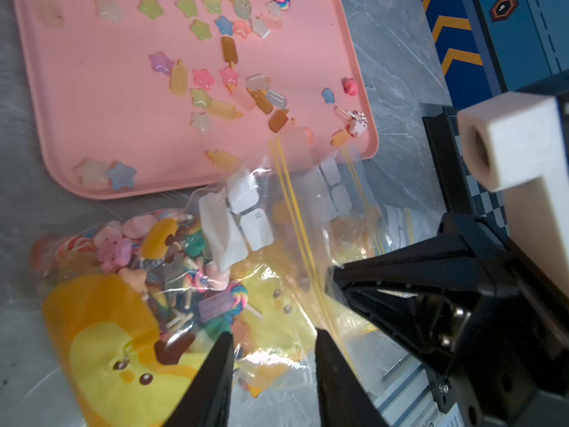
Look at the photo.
The pink tray at [110, 113] lies to the gripper's left.
The approach depth from the fingertips to the pink tray at [110, 113] is about 15.3 cm.
